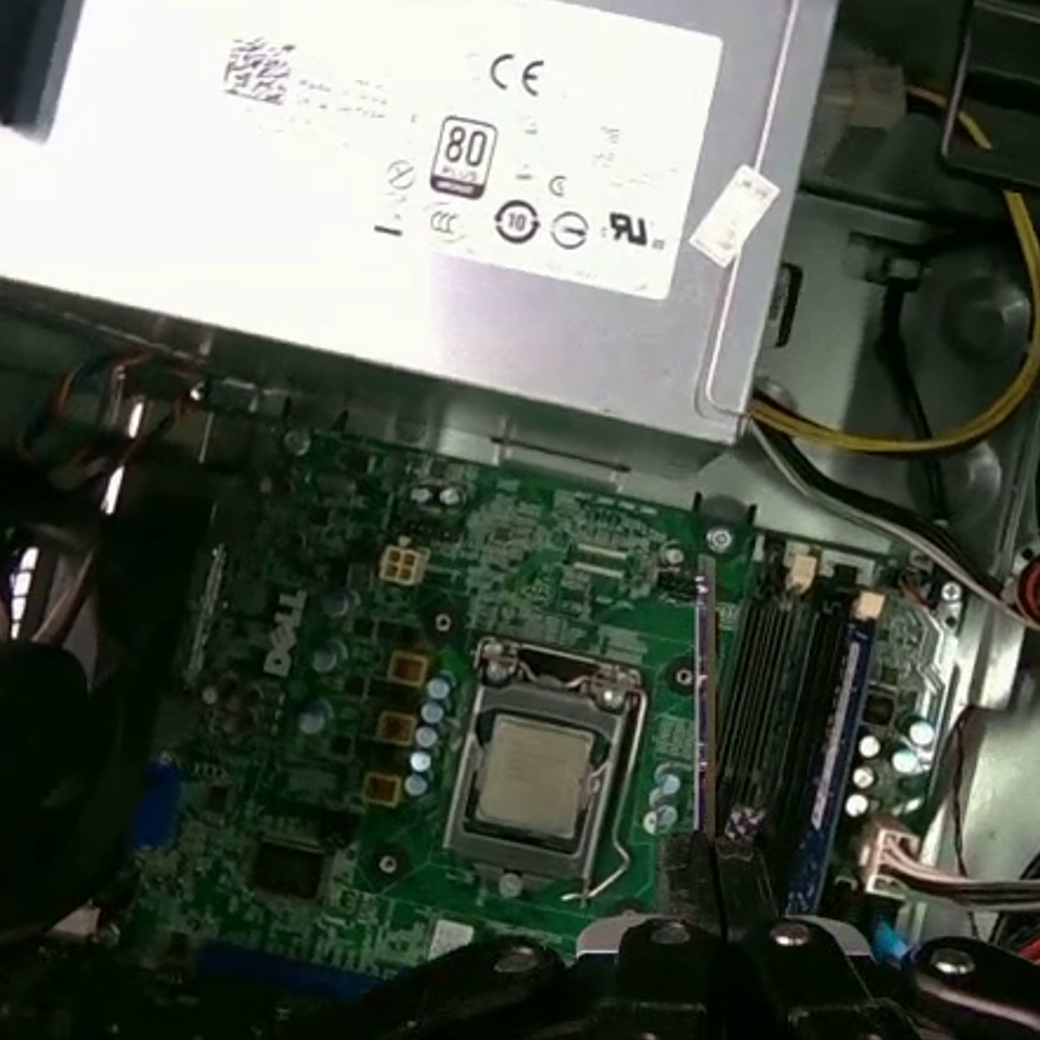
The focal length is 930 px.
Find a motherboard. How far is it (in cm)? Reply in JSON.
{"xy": [434, 742], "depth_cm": 27.5}
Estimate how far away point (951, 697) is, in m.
0.292
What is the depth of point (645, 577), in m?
0.285
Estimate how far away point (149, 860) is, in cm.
28.0
